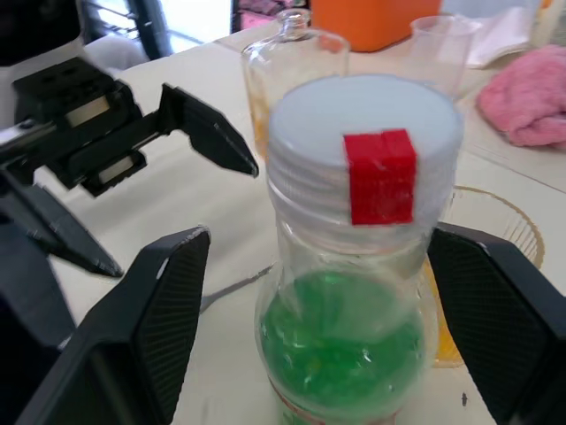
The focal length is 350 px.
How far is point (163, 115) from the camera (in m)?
0.188
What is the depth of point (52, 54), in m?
0.155
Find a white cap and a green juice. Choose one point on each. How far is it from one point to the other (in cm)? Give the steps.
White cap: pixel (384, 108), depth: about 6.7 cm
Green juice: pixel (355, 378), depth: about 9.9 cm
Offset in the image plane: about 6.8 cm
Depth offset = 9.9 - 6.7 = 3.2 cm
Total distance = sqrt(offset in the image plane^2 + depth offset^2) = sqrt(6.8^2 + 3.2^2) = 7.5 cm
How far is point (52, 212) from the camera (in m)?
0.128
